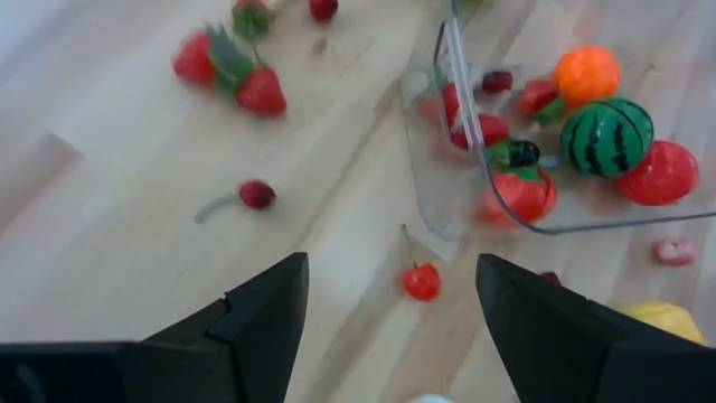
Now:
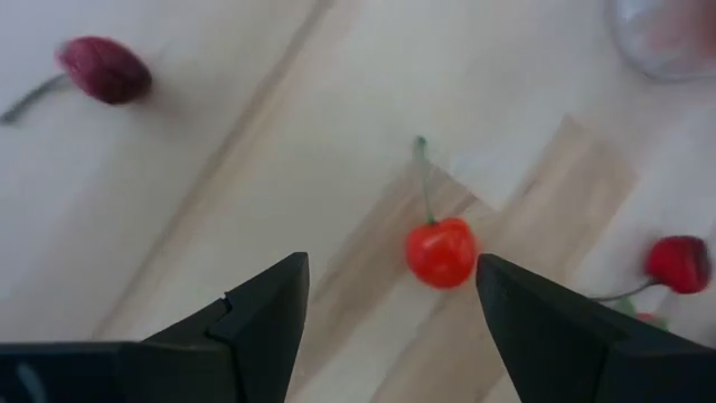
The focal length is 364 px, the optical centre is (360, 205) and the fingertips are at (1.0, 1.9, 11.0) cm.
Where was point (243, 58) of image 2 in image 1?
[317, 185]
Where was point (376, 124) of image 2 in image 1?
[381, 217]
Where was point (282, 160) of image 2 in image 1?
[336, 235]
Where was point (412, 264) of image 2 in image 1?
[407, 289]
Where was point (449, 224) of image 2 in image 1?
[426, 267]
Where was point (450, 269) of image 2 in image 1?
[428, 291]
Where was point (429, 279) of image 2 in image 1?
[417, 297]
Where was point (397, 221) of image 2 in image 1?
[397, 268]
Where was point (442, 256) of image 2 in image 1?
[423, 284]
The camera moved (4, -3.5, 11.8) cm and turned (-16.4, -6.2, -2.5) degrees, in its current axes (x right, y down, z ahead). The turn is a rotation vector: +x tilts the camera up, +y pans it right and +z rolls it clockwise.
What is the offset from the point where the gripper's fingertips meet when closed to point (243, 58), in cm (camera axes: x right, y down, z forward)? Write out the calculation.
Same point in image 1: (317, 185)
Lens distortion: small
Corrected for the turn = (317, 185) rotated by (16.4, 6.2, 2.5) degrees = (359, 75)
Disparity in x = 359 − 243 = 116 px
Pixels from centre = 359 − 360 = -1 px
Depth = (focal length × move right − pixels from centre × move ahead) / disparity = (364 × 4 − (-1) × 11.8) / 116 = (1456 − (-11.8)) / 116 = 1467.8 / 116 = 12.7 cm
Right of the camera = (x − centre x) × depth / focal length = (243 − 360) × 12.7 / 364 = -4.1 cm
Down from the camera = (y − centre y) × depth / focal length = (58 − 205) × 12.7 / 364 = -5.1 cm
Offset = (right, down, depth) − fingertips = (-4.1, -5.1, 12.7) − (1.0, 1.9, 11.0) = (-5.1, -7.0, 1.7) cm
Would the fingertips close on that exact spot? no
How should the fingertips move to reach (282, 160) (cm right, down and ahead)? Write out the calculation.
Same point in image 1: (336, 235)
Lens distortion: small
Corrected for the turn = (336, 235) rotated by (16.4, 6.2, 2.5) degrees = (377, 129)
Disparity in x = 377 − 282 = 95 px
Pixels from centre = 377 − 360 = 17 px
Depth = (focal length × move right − pixels from centre × move ahead) / disparity = (364 × 4 − 17 × 11.8) / 95 = (1456 − 200.6) / 95 = 1255.4 / 95 = 13.2 cm
Right of the camera = (x − centre x) × depth / focal length = (282 − 360) × 13.2 / 364 = -2.8 cm
Down from the camera = (y − centre y) × depth / focal length = (160 − 205) × 13.2 / 364 = -1.6 cm
Offset = (right, down, depth) − fingertips = (-2.8, -1.6, 13.2) − (1.0, 1.9, 11.0) = (-3.8, -3.5, 2.2) cm
Would the fingertips close on that exact spot? no
